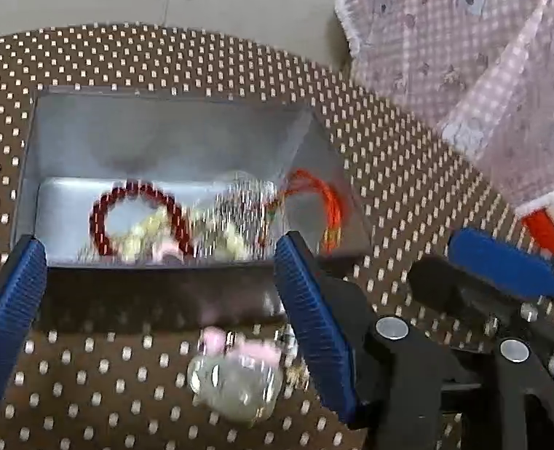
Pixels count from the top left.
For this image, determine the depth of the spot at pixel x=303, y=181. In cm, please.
23.5
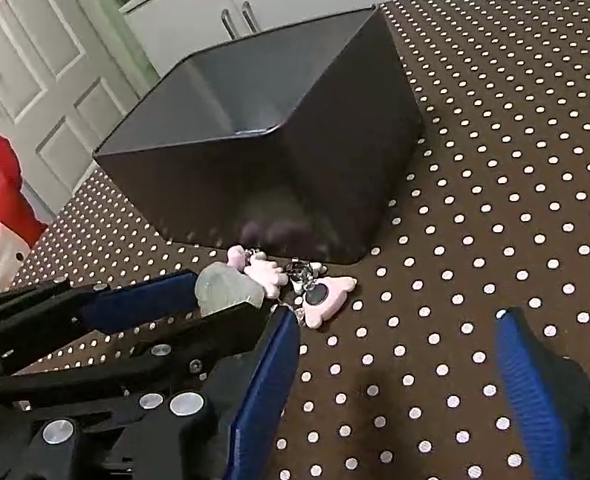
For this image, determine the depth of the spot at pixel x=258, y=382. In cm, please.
9.0
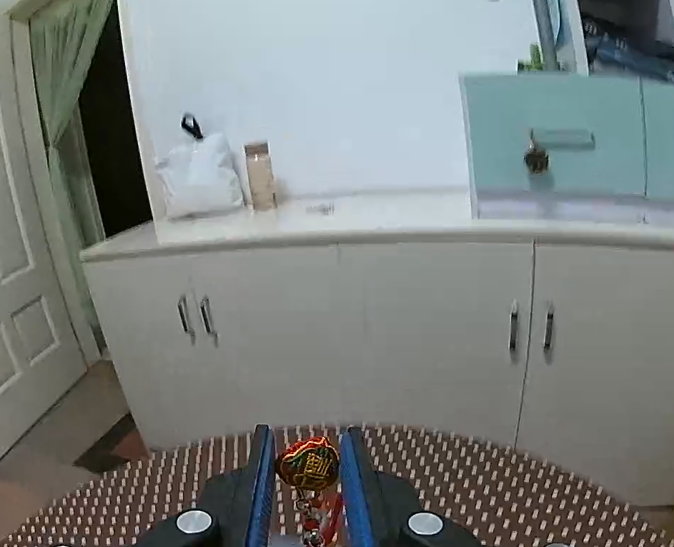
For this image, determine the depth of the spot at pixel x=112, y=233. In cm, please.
219.6
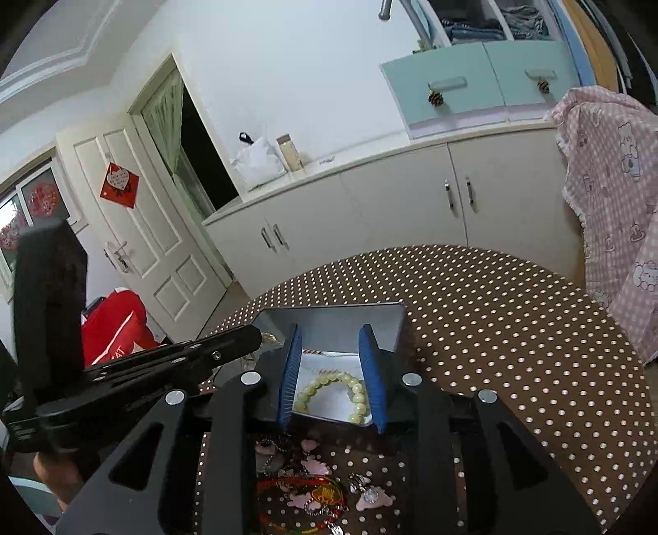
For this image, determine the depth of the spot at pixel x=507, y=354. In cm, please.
15.8
